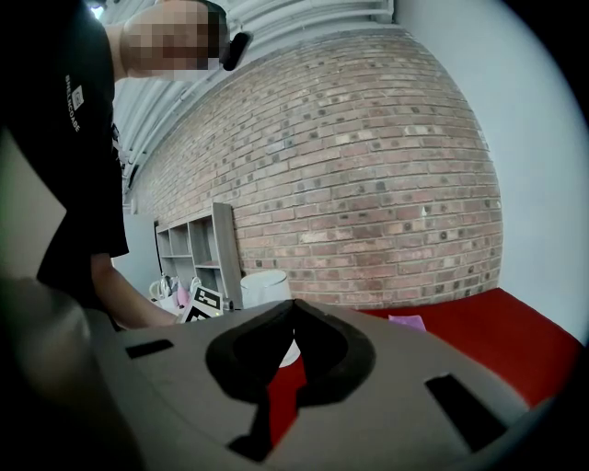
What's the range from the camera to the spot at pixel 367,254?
It's about 0.537 m away.

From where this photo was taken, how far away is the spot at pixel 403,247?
Depth: 0.481 m.

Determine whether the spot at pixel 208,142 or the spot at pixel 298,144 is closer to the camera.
The spot at pixel 298,144 is the nearer one.

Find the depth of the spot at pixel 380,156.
About 0.479 m.

